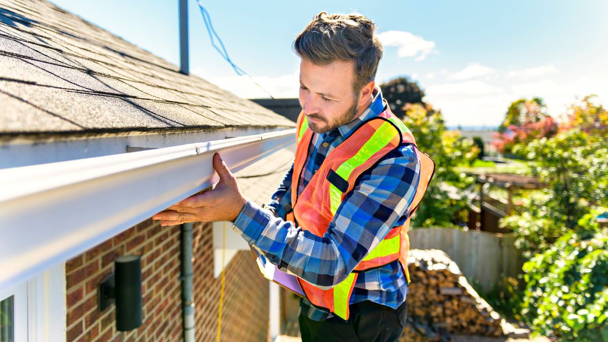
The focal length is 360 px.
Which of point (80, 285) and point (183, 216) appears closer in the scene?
point (183, 216)

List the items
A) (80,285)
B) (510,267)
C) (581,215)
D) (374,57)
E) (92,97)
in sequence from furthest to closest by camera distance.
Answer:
(510,267)
(581,215)
(80,285)
(374,57)
(92,97)

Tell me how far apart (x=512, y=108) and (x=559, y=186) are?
89.1 ft

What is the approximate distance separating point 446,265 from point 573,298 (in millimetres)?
2710

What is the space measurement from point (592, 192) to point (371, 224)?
716 cm

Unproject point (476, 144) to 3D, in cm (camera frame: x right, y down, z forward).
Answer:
(1491, -228, 3080)

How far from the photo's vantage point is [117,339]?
7.42 ft

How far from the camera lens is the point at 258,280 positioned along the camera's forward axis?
305 inches

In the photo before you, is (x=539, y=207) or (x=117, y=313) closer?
(x=117, y=313)

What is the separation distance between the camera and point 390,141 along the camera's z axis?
133 cm

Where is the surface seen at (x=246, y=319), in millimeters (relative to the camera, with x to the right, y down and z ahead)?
(-995, 2569, 6148)

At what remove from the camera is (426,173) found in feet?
5.29

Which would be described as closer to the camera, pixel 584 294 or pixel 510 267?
pixel 584 294

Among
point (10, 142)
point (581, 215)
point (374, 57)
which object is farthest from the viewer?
point (581, 215)

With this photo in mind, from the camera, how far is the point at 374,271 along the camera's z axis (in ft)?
5.30

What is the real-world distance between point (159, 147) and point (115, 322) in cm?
171

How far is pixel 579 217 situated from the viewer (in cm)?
666

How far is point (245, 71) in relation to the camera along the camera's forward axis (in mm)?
4516

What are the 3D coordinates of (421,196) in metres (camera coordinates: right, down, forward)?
(0.53, 0.11, 1.61)

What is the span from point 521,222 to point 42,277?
8.21m

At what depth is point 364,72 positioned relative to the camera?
55.9 inches

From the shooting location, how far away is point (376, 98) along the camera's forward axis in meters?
1.60

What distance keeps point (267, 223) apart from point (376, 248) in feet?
1.97
